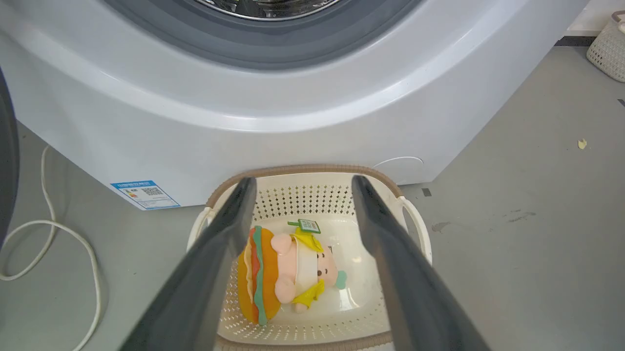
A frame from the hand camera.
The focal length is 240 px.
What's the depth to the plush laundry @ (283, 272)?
14.6 in
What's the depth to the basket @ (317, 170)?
15.4 in
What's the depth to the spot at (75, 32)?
8.2 in
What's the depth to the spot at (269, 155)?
14.4 in
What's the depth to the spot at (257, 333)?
12.0 in
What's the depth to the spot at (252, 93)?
11.4 in
